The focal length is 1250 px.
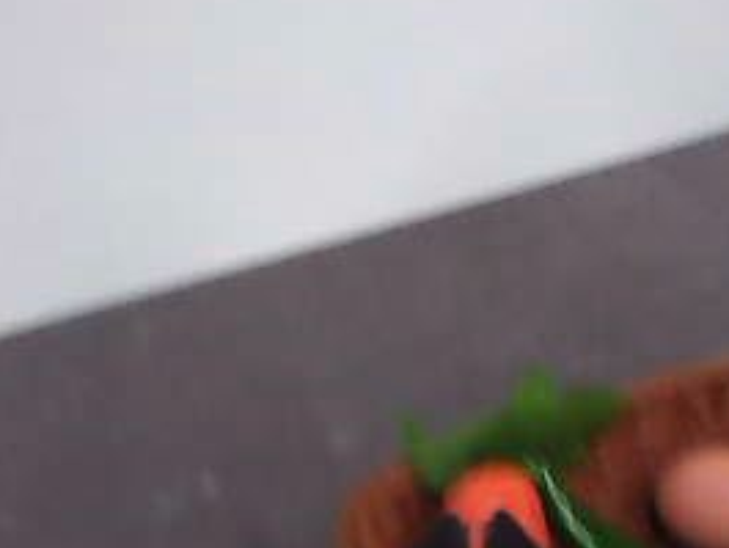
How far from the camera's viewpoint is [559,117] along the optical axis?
836 millimetres

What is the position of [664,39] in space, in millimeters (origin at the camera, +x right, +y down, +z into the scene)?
(203, -159, 832)

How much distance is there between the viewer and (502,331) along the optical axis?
0.696 m

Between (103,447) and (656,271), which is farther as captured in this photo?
(656,271)

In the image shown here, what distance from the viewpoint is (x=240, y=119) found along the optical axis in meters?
0.773

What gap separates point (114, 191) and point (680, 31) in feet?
1.271

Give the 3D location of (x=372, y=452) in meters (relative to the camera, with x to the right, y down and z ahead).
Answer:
(0.004, 0.088, 0.621)

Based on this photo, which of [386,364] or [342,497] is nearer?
[342,497]

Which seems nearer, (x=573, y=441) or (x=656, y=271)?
(x=573, y=441)

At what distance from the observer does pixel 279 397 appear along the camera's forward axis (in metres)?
0.678

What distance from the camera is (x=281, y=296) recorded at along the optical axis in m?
0.777

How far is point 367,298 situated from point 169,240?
5.33 inches

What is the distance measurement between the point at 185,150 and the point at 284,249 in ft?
0.316

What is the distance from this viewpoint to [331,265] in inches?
31.61

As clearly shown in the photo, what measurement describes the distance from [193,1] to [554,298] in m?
0.270

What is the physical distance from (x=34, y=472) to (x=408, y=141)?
1.023 feet

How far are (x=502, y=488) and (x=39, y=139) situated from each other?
40.3 centimetres

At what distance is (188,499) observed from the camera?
2.025ft

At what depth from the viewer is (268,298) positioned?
776mm

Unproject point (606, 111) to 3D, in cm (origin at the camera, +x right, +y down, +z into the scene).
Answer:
(16.6, -11.2, 84.5)

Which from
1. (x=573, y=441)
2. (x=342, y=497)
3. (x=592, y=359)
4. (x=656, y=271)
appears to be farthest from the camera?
(x=656, y=271)

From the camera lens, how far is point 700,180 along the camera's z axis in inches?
32.17

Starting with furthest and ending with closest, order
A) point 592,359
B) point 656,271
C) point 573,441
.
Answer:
1. point 656,271
2. point 592,359
3. point 573,441
